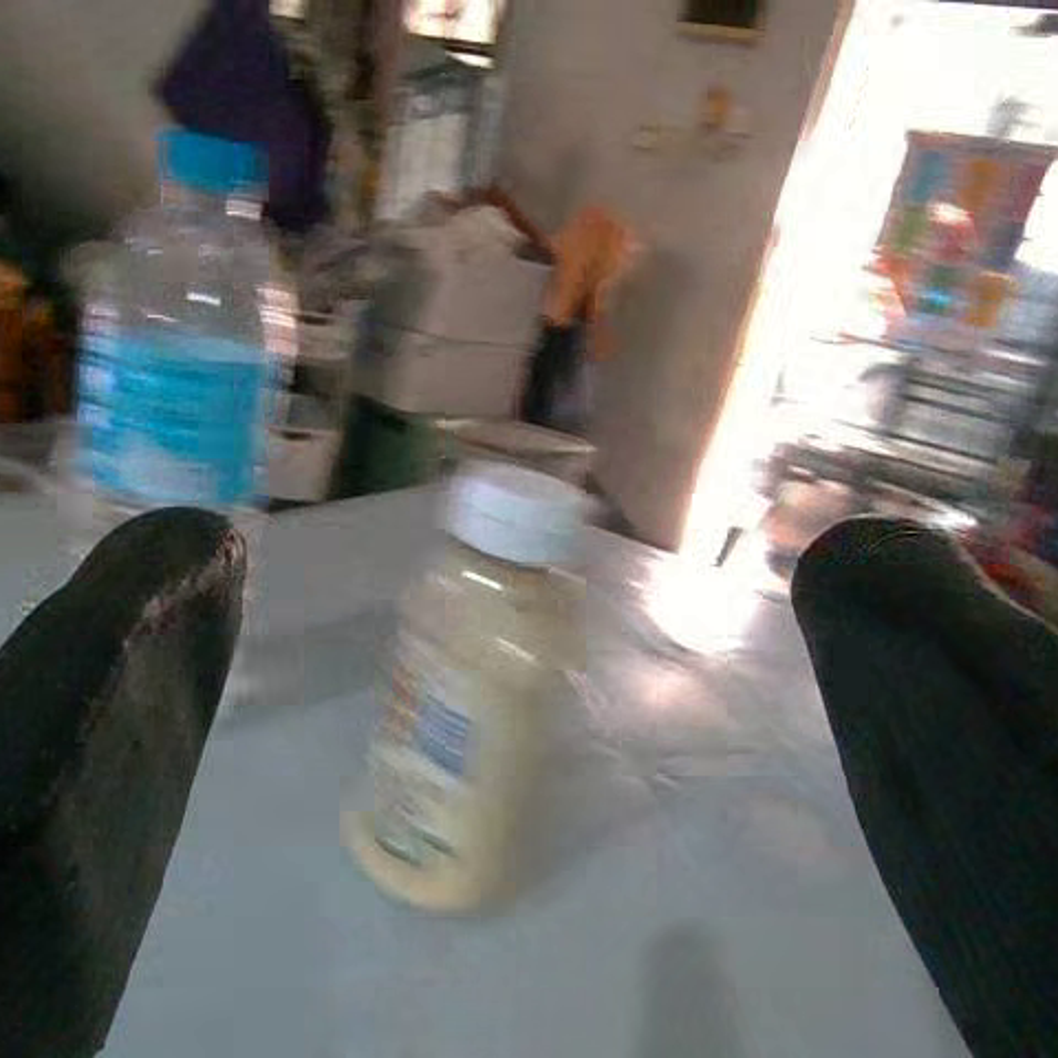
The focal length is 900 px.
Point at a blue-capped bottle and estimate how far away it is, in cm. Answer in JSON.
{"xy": [188, 307], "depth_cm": 27.2}
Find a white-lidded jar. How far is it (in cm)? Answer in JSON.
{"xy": [486, 651], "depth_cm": 24.3}
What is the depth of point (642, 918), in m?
0.302
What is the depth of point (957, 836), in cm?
7.3
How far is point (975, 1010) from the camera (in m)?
0.073
